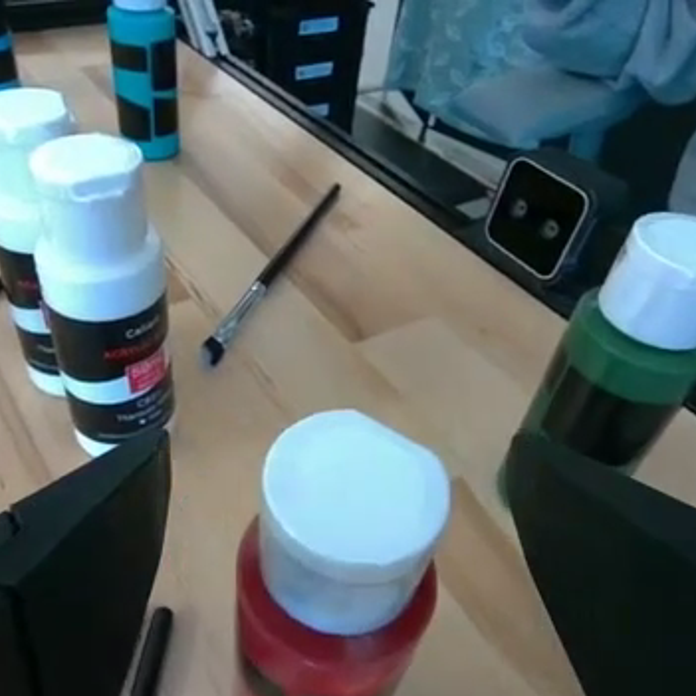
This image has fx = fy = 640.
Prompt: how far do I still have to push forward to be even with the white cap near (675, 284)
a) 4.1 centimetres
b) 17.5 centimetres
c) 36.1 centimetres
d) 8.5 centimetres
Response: a)

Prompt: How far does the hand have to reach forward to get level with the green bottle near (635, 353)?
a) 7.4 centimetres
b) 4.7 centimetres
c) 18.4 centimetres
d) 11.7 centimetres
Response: b)

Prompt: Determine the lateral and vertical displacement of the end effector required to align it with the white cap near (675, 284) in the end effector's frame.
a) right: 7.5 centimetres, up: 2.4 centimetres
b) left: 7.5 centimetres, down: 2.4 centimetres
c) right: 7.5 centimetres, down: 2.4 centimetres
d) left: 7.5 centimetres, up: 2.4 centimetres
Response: a)

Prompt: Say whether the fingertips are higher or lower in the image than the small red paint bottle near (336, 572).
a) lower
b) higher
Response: b)

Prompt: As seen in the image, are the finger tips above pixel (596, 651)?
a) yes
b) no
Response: a)

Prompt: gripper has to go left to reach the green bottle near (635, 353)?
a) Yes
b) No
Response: b)

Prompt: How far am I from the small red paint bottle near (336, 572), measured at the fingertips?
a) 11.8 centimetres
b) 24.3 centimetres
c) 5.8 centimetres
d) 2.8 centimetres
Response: d)

